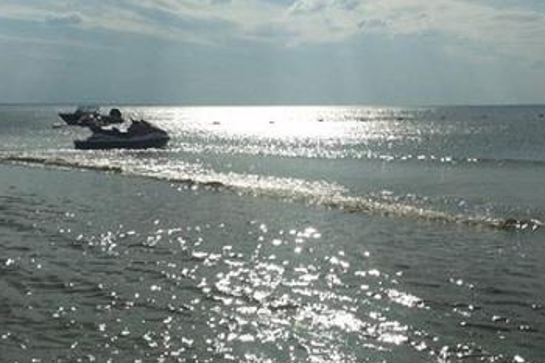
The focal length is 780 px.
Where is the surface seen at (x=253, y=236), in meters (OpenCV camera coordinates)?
(-0.48, 1.37, 19.64)

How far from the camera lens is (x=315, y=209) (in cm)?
2608

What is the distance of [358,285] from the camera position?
13556 mm

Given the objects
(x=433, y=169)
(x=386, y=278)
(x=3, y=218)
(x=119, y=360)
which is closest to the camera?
(x=119, y=360)

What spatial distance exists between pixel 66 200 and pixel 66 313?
653 inches

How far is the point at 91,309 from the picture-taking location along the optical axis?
11.8 meters

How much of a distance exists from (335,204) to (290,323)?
16609 millimetres

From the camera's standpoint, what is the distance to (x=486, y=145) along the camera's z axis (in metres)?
76.9

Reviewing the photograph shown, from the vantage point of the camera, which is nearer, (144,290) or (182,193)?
(144,290)

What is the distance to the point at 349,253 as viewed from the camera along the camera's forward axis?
17.1 metres

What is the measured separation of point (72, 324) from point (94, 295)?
1910 mm

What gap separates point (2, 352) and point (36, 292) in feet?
11.2

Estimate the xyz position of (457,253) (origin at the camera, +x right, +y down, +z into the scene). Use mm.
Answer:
(4124, 1605, 17115)

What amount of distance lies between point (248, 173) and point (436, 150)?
30331mm

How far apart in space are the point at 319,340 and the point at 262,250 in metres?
7.46

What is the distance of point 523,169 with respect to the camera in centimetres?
4696

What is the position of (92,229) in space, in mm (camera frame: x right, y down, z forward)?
(-4567, 1234, 20297)

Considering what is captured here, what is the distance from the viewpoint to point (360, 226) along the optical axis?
21.6m

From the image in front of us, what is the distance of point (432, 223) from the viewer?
22.5 metres

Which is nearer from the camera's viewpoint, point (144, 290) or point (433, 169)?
point (144, 290)

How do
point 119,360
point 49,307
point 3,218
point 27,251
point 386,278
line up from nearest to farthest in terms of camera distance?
point 119,360 → point 49,307 → point 386,278 → point 27,251 → point 3,218

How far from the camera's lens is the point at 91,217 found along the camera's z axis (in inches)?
905

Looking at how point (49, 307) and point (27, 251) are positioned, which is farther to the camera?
point (27, 251)
